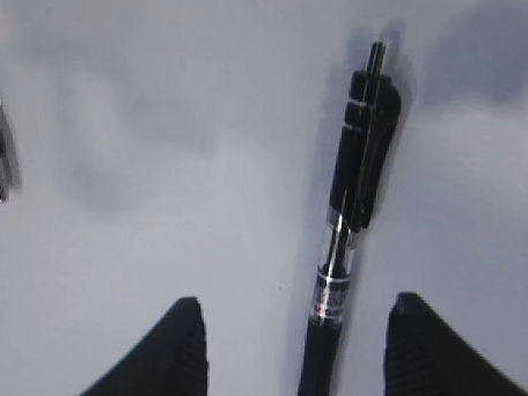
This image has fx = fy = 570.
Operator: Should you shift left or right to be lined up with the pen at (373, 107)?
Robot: right
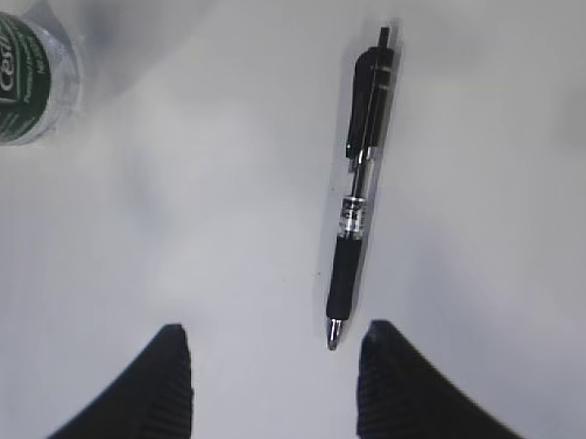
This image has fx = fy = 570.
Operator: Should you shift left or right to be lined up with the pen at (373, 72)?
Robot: right
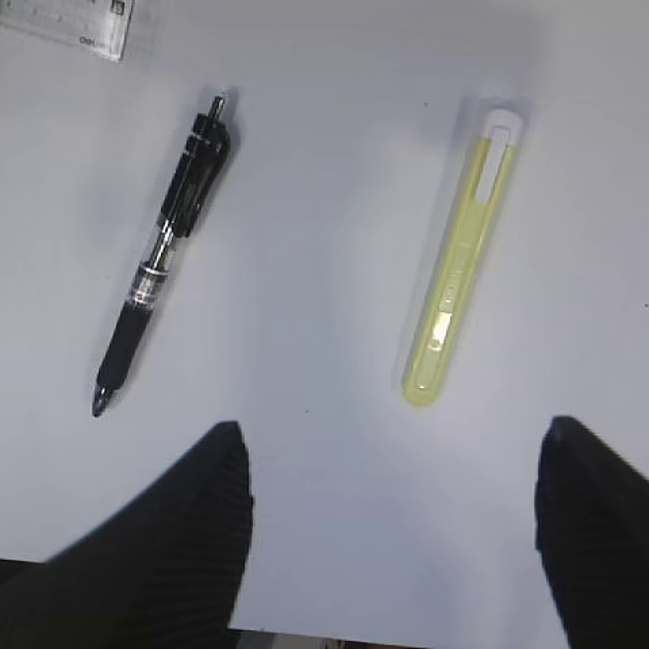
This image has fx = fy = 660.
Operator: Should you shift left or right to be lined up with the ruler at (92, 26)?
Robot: left
